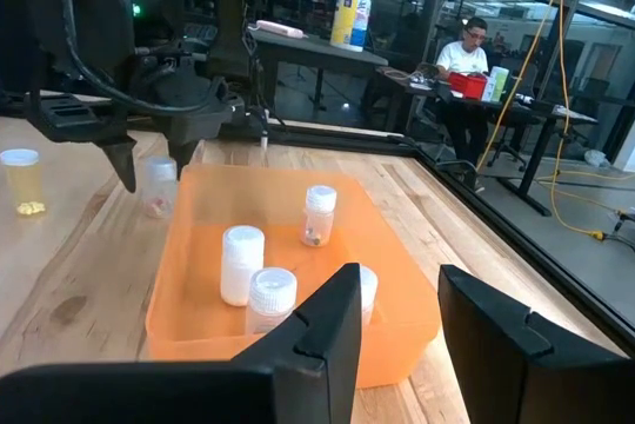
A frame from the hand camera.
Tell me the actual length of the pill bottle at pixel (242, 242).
around 0.067 m
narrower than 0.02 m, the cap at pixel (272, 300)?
nope
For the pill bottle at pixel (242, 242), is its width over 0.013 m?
yep
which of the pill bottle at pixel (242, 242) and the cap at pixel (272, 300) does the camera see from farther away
It would be the pill bottle.
